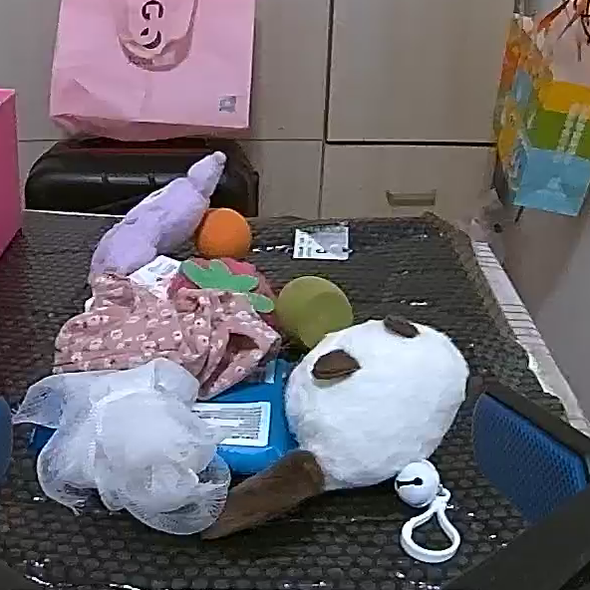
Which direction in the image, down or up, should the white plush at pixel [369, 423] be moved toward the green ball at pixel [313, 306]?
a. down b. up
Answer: b
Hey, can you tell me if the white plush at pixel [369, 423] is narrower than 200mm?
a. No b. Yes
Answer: b
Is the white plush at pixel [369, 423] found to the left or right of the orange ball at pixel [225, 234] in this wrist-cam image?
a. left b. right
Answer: b
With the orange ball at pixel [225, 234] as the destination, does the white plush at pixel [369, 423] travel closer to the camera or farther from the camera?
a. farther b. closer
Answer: a
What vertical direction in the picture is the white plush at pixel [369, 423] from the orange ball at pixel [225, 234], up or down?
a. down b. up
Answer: a
